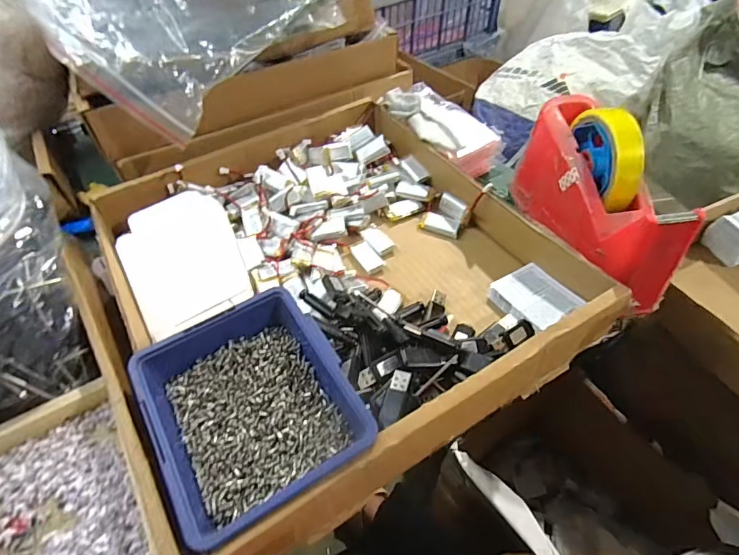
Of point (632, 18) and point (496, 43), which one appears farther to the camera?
point (496, 43)

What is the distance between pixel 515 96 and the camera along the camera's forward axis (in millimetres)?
1120

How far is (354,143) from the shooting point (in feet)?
1.680

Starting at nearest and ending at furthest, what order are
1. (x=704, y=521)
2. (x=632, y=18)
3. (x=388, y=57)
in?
(x=388, y=57), (x=704, y=521), (x=632, y=18)

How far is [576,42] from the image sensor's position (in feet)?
3.691

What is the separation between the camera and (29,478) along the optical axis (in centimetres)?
29.6

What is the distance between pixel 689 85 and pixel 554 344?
106.7 cm

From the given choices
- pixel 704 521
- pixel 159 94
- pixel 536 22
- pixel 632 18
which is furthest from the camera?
pixel 536 22

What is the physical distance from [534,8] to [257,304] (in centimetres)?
168.1

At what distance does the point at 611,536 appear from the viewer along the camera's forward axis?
75.8 cm

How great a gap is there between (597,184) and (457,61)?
136.1cm

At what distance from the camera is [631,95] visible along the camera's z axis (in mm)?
1055

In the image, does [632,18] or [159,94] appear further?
[632,18]

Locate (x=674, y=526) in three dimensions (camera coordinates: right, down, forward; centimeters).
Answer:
(48.4, 39.6, 70.4)

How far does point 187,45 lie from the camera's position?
0.427m

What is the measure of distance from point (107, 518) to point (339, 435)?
15.8 centimetres

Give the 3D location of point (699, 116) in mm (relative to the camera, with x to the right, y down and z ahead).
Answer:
(732, -358, 998)

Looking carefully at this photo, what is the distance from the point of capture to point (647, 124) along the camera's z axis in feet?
3.620

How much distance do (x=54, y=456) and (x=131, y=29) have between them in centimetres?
38.3

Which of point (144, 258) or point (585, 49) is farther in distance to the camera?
point (585, 49)

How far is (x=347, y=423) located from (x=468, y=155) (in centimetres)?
32.8

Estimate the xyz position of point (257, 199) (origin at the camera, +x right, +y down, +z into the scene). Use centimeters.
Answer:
(-12.3, -8.4, 47.1)

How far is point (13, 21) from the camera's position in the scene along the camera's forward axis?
42.3 centimetres
